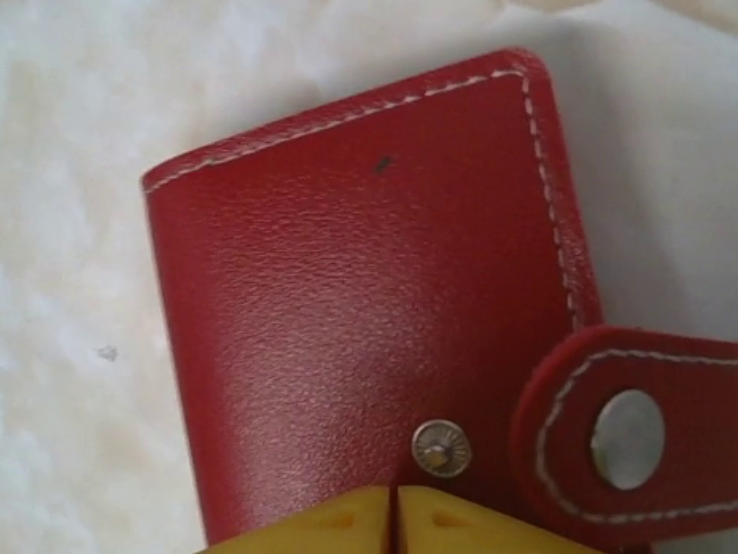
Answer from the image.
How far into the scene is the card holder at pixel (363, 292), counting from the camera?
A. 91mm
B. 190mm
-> A
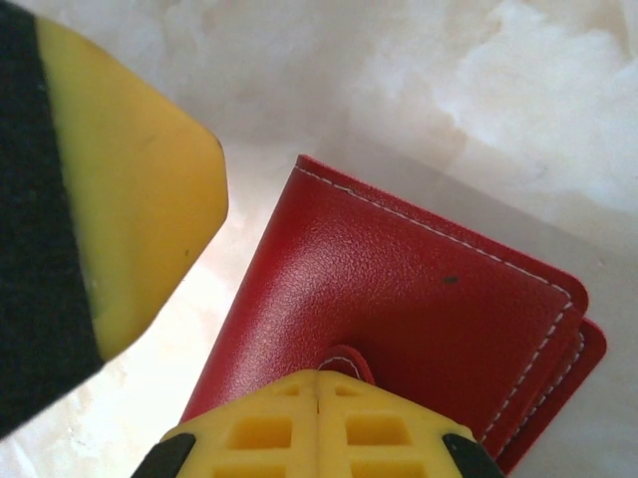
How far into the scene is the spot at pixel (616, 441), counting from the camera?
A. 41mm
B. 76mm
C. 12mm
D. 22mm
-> B
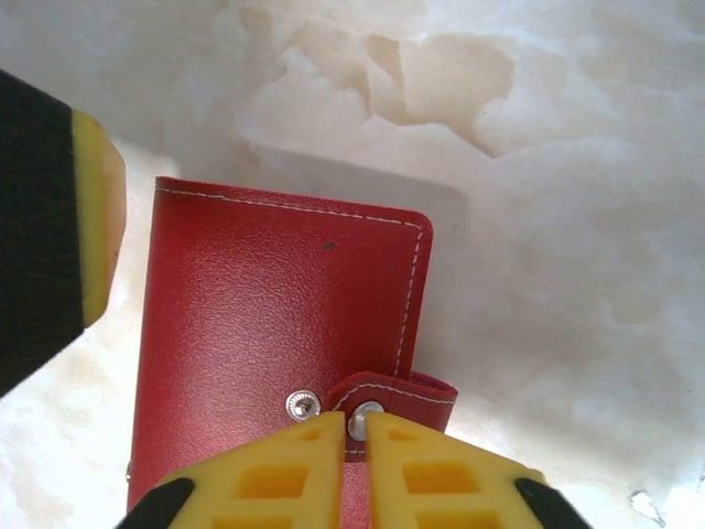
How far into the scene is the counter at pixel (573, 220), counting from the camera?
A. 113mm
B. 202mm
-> A
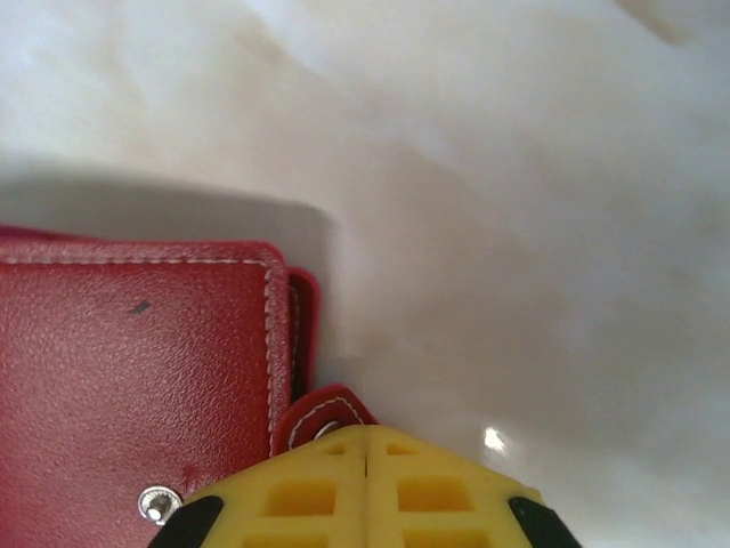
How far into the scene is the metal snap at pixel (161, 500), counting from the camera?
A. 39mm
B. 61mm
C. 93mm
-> C
